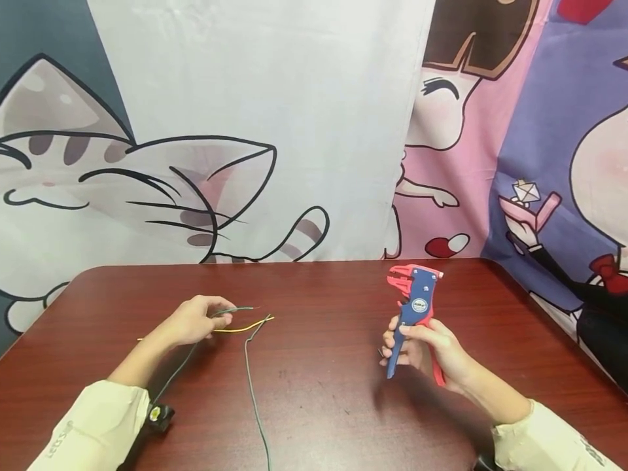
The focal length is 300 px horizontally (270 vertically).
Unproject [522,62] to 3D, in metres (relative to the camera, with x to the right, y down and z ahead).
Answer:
(0.362, -0.334, 0.515)

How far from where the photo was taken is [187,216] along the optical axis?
26.02 inches

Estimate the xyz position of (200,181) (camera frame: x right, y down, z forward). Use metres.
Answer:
(-0.222, -0.118, 0.611)

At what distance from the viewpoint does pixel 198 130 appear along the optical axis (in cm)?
55.5

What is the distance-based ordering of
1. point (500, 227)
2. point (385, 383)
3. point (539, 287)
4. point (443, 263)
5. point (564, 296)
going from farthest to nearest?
point (443, 263) > point (500, 227) > point (539, 287) > point (564, 296) > point (385, 383)

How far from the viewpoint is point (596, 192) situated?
44.9cm

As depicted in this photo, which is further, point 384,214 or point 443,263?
point 443,263

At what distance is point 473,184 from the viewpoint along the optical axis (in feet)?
2.13

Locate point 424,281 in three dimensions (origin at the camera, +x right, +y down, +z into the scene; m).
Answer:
(0.154, 0.072, 0.419)

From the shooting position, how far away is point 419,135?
0.58 m

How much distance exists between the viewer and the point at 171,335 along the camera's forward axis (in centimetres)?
41.4

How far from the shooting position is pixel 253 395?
465mm

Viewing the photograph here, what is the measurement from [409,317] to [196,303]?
316mm

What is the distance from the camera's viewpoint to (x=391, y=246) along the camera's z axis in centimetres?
74.9

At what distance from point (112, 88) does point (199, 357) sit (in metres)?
0.51

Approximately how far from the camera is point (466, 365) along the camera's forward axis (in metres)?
0.36

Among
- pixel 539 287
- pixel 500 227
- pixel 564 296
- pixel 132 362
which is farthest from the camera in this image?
pixel 500 227

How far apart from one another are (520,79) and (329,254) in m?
0.54

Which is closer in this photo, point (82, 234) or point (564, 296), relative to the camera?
point (564, 296)

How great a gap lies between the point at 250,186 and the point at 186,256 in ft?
0.83

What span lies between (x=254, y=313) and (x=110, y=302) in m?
0.30

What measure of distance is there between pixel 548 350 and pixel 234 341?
1.904 feet

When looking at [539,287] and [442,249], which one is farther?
[442,249]
